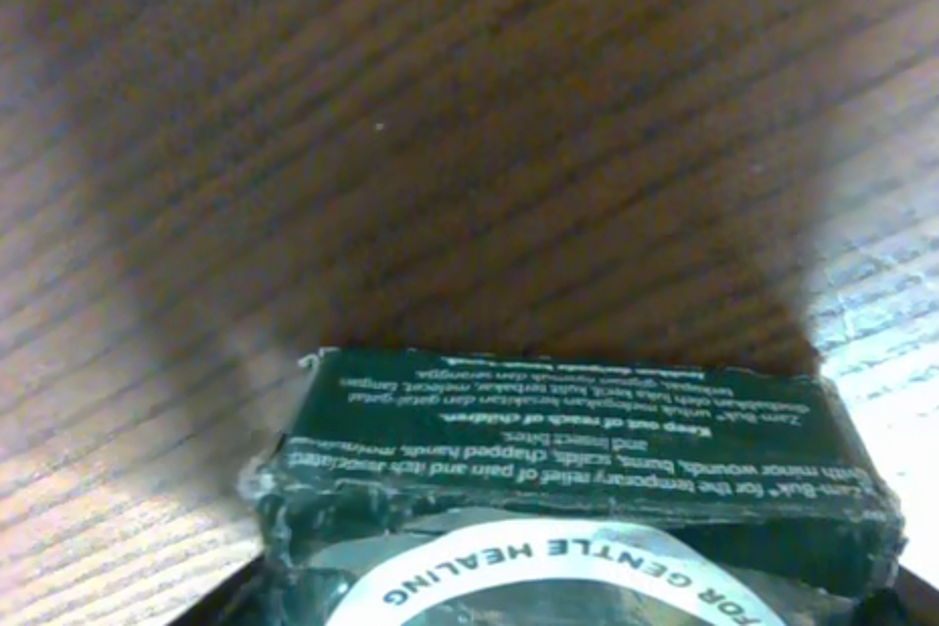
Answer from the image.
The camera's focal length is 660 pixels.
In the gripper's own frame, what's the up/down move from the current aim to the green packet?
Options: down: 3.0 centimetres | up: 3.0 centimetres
up: 3.0 centimetres
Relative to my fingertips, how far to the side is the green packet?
Right: 0.5 centimetres.
